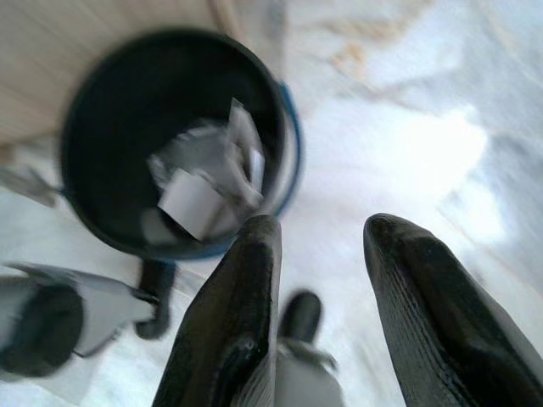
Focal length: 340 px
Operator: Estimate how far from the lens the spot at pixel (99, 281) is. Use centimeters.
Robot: 43.4 cm.
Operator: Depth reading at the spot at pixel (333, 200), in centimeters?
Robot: 65.9 cm.
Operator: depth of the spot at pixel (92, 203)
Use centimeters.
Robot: 46.1 cm.
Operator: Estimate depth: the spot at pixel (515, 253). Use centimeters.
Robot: 62.5 cm.
